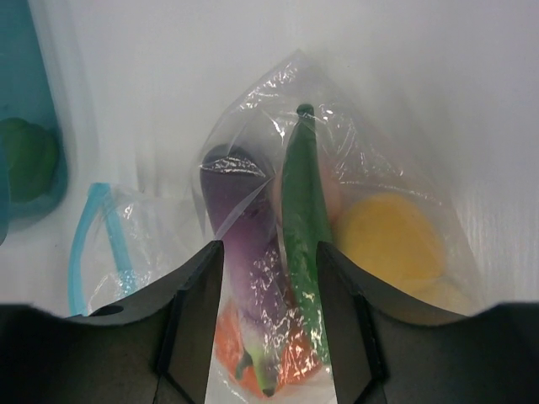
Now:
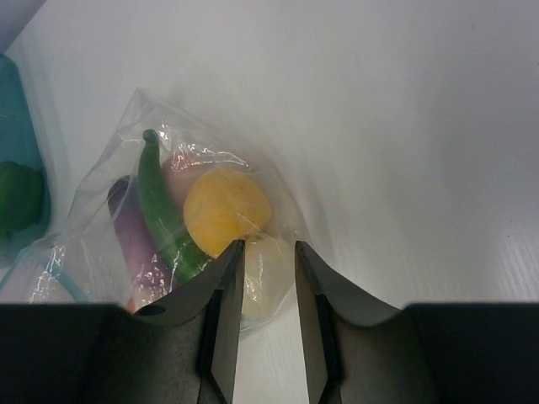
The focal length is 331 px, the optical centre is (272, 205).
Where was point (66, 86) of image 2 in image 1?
[101, 32]
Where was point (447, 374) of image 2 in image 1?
on the gripper
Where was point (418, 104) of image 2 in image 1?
out of view
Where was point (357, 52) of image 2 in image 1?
out of view
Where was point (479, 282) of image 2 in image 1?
out of view
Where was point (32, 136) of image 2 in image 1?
[43, 83]
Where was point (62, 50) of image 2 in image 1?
out of view
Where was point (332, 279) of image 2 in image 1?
on the gripper
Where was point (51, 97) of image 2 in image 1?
[75, 40]
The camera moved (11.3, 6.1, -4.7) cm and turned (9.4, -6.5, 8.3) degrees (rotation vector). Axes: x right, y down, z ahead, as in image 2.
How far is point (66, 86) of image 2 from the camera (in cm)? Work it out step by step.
Same point in image 1: (101, 32)
Lens distortion: small
Corrected for the turn = (101, 32) rotated by (-9.4, 6.5, -8.3) degrees = (138, 123)
Disparity in x = 138 - 66 = 72 px
Pixels from centre = 138 - 272 = -134 px
Depth = (focal length * move right - pixels from centre * move ahead) / disparity = (331 * 11.3 - (-134) * (-4.7)) / 72 = (3740.3 - 629.8) / 72 = 3110.5 / 72 = 43.2 cm
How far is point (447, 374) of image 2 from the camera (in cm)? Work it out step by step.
Same point in image 1: it moves with the camera, so can't triangulate
Estimated depth ≈ 3.0 cm
